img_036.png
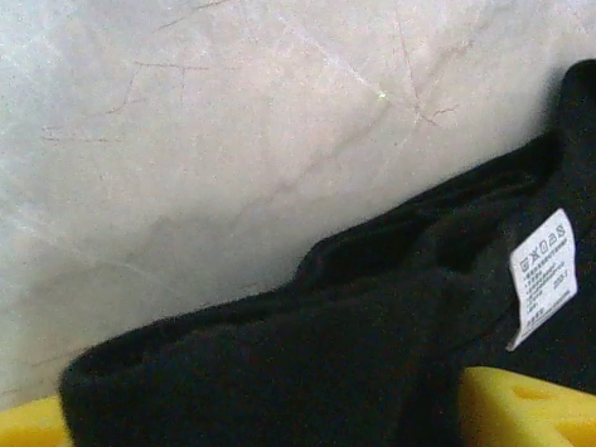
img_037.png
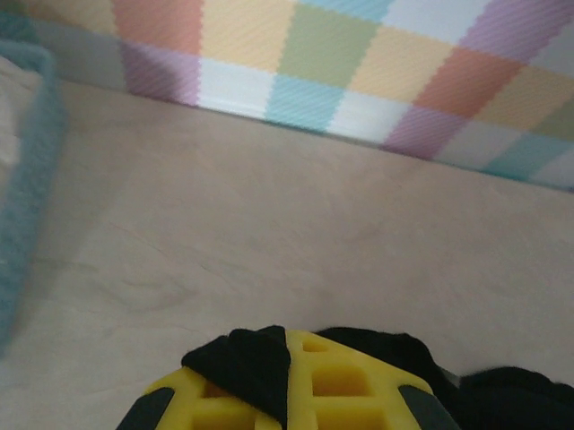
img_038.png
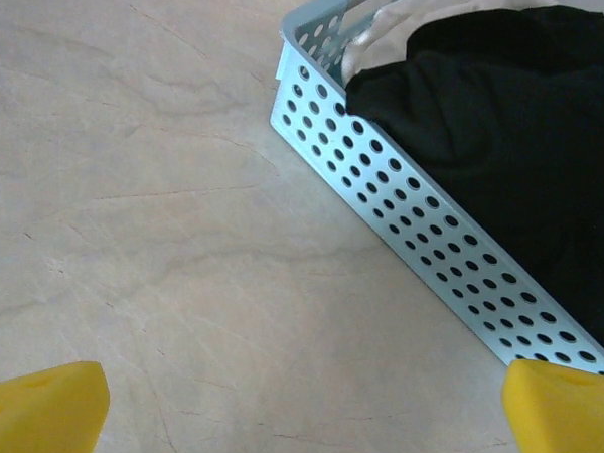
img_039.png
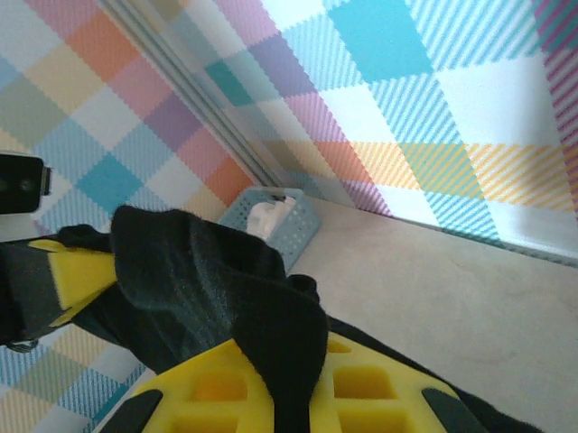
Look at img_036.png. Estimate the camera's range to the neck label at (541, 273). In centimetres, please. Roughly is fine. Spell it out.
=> Twelve centimetres.
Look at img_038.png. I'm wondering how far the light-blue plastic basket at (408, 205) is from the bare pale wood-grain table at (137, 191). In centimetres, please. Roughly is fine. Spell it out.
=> Seventeen centimetres.
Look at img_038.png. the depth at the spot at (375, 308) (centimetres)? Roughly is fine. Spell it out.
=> Twenty-six centimetres.
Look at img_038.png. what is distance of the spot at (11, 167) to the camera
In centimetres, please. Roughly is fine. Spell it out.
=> Twenty-three centimetres.
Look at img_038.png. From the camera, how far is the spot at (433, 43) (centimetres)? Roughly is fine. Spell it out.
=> Twenty-three centimetres.
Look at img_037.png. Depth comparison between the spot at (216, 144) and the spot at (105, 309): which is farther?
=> The spot at (216, 144).
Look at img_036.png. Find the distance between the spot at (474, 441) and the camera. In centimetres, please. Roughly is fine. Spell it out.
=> Nine centimetres.
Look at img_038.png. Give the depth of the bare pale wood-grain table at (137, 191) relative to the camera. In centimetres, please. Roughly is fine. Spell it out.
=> Twenty-five centimetres.
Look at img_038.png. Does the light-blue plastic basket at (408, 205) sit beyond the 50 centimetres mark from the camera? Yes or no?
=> No.
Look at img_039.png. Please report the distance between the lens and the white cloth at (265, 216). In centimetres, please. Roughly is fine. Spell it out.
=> Sixty-five centimetres.
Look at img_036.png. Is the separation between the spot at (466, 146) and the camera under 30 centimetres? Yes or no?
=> Yes.
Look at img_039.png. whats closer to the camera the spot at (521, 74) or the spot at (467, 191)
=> The spot at (521, 74).
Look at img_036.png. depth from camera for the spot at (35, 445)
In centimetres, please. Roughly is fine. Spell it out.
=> Seven centimetres.
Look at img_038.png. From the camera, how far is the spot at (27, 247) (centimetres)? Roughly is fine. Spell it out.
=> Twenty-two centimetres.
